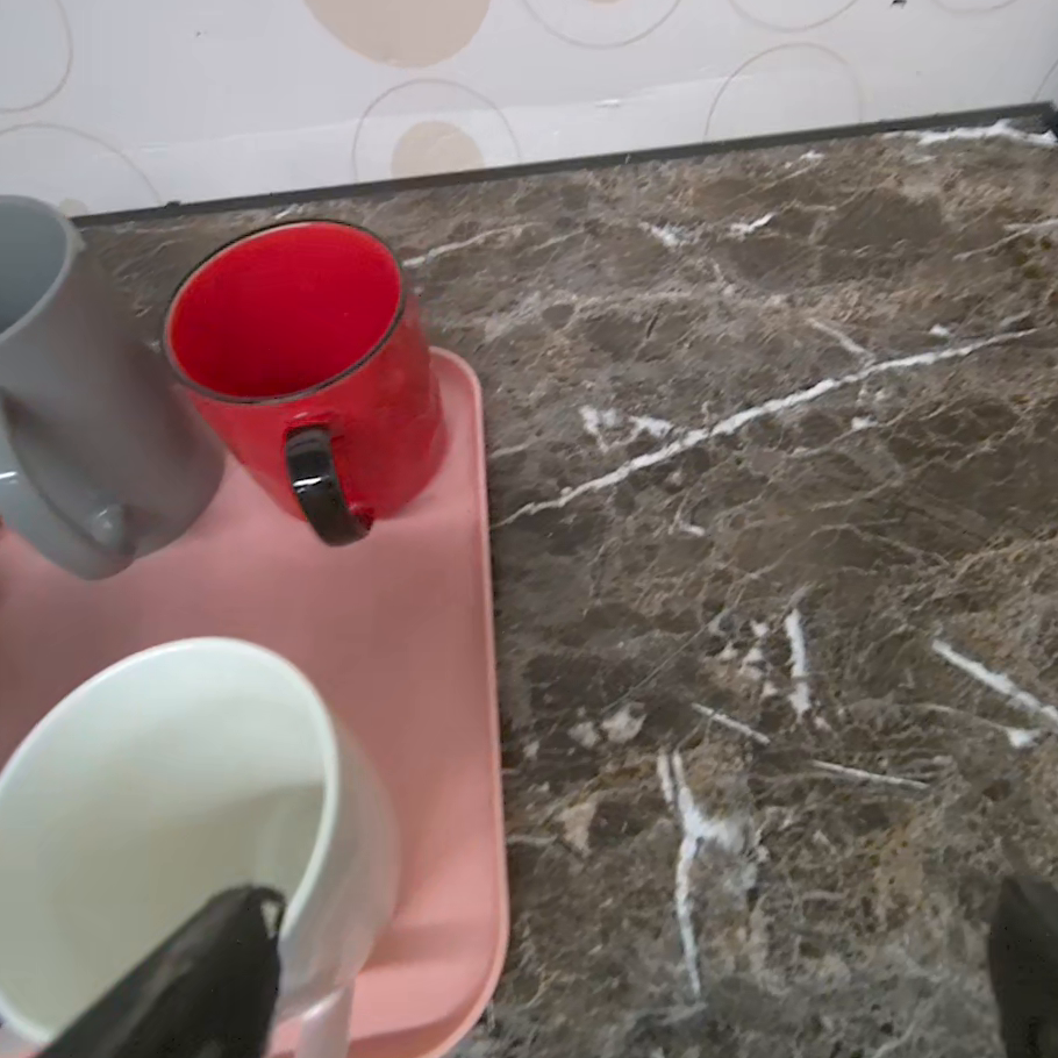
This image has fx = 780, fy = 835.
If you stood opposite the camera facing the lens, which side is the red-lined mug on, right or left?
Right.
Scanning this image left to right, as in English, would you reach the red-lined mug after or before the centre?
Before.
